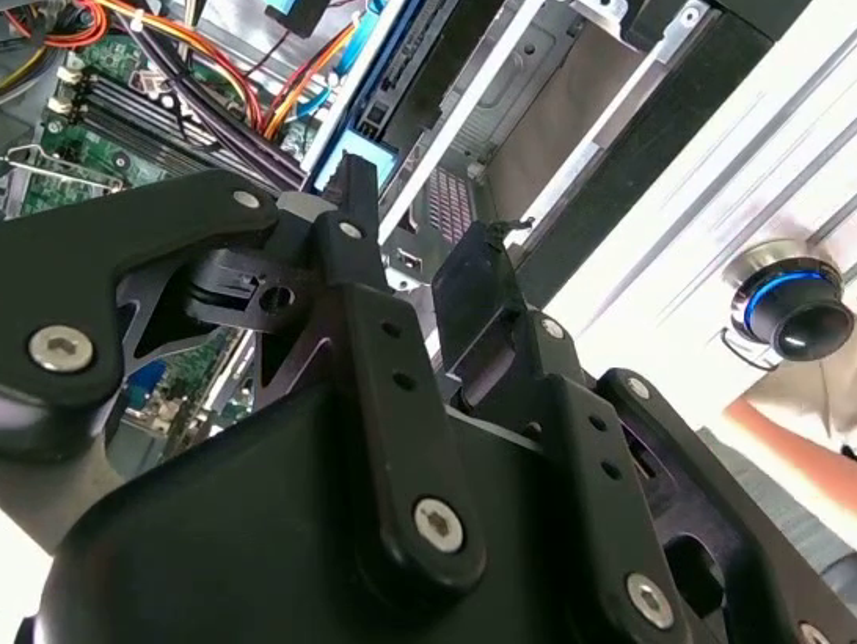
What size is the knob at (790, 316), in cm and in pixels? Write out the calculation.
Actual size ~ 7.7 cm
Endpoints: (769, 242), (804, 361)
Size in pixels = sqrt((804 - 769)**2 + (361 - 242)**2) = 124 px
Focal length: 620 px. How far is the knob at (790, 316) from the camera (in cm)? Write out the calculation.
Distance = focal length * actual size / size in pixels = 620 * 7.7 / 124 = 38.5 cm
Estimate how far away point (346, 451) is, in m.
0.074
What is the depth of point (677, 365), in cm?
45.7
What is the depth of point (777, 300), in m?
0.382
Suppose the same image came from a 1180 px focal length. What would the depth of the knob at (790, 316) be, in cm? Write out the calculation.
Distance = focal length * actual size / size in pixels = 1180 * 7.7 / 124 = 73.3 cm
